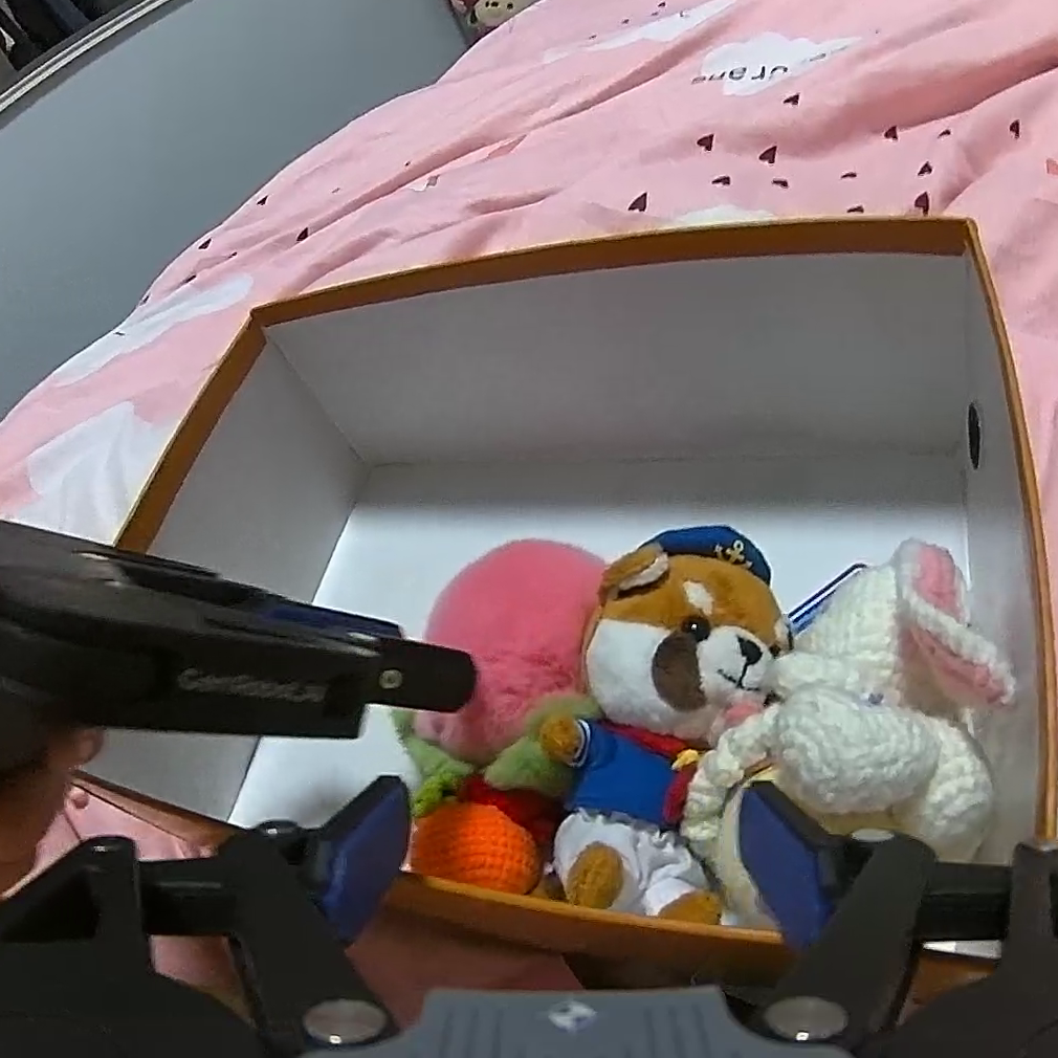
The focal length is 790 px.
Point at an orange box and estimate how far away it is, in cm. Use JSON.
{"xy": [591, 258], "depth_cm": 26.0}
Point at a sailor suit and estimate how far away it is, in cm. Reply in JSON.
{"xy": [621, 774], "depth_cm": 22.4}
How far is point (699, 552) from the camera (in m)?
0.251
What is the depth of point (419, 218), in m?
0.467
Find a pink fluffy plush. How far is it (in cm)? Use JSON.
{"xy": [508, 604], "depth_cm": 25.4}
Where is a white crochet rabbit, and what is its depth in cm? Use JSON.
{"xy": [874, 729], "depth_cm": 16.8}
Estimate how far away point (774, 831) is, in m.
0.113
